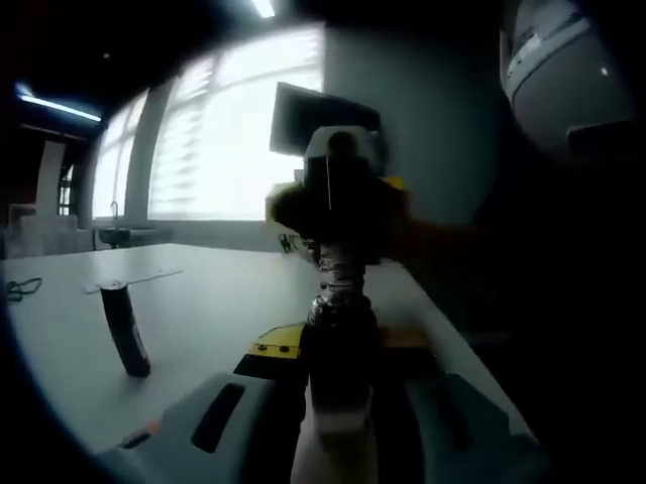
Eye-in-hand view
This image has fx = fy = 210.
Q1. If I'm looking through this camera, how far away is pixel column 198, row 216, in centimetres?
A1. It's about 143.8 centimetres away.

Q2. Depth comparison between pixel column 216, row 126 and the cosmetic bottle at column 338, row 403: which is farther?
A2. Pixel column 216, row 126 is farther.

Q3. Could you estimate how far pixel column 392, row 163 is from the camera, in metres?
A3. Roughly 1.152 metres from the viewpoint.

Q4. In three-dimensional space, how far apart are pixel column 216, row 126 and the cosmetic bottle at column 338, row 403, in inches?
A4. They're about 73.6 inches apart.

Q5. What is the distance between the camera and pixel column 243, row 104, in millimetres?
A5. Close to 1361 millimetres.

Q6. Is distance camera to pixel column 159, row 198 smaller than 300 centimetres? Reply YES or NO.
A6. YES.

